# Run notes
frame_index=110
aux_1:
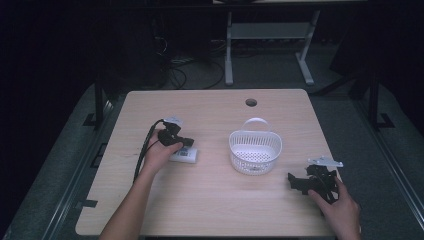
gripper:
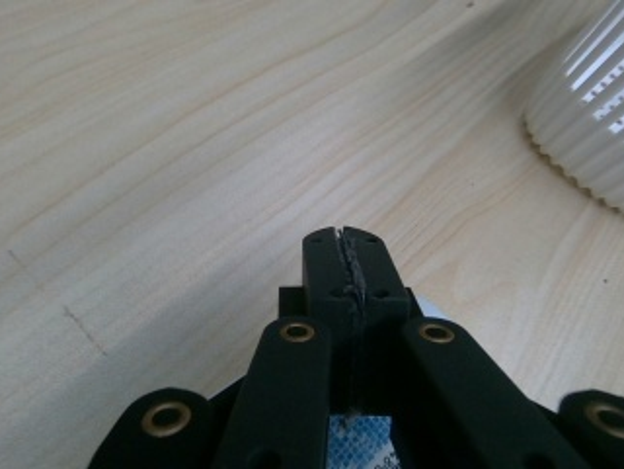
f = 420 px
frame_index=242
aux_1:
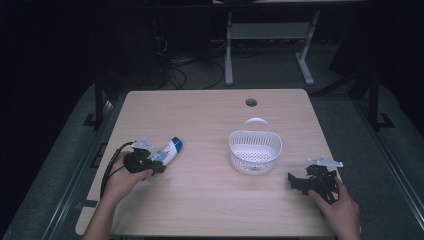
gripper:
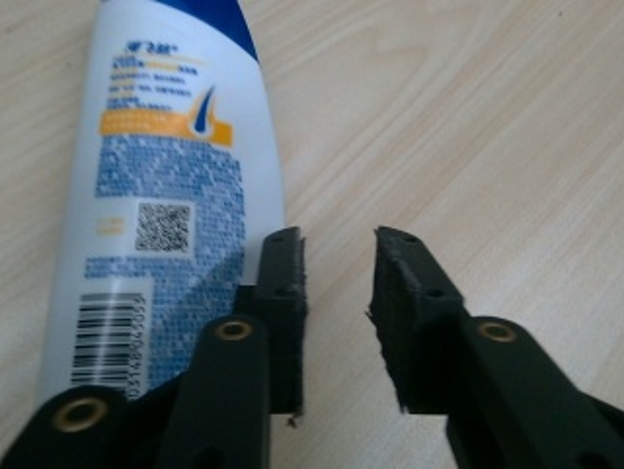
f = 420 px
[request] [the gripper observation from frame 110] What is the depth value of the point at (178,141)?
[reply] Approximately 157 mm
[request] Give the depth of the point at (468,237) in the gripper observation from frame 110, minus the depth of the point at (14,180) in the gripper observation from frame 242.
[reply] 31 mm
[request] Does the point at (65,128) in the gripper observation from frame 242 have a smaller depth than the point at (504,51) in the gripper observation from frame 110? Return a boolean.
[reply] True
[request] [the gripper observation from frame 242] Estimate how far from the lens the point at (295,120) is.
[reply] Approximately 164 mm
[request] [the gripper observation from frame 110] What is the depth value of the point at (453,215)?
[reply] Approximately 171 mm
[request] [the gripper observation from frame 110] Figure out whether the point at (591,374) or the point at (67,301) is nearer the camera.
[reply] The point at (67,301)
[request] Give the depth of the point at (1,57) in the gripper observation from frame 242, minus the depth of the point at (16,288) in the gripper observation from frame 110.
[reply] 28 mm
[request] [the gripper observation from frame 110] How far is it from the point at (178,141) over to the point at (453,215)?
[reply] Approximately 111 mm
